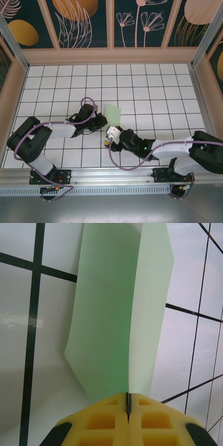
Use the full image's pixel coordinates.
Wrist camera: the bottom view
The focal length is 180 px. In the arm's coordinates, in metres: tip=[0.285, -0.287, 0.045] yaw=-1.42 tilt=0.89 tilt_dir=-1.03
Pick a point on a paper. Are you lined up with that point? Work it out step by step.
Paper: at (110, 316)
Spot straight below the gripper: (86, 384)
Gap right in the picture ≈ 0.018 m
Gap up in the picture ≈ 0.042 m
Picture right, in the arm's axes = (cos(yaw), sin(yaw)) = (cos(-1.42), sin(-1.42)) = (0.150, -0.989)
Picture up, in the arm's axes = (-sin(yaw), cos(yaw)) = (0.989, 0.150)
Move = gap right · picture right + gap up · picture up = 0.018 · (0.150, -0.989) + 0.042 · (0.989, 0.150) = (0.044, -0.012) m
New position = tip + move = (0.285, -0.287) + (0.044, -0.012) = (0.329, -0.299) m
Distance to move = √(0.044² + (-0.012)²) = 0.046 m
Lined up (within 0.02 m)? 0.046 ≥ 0.02, so no
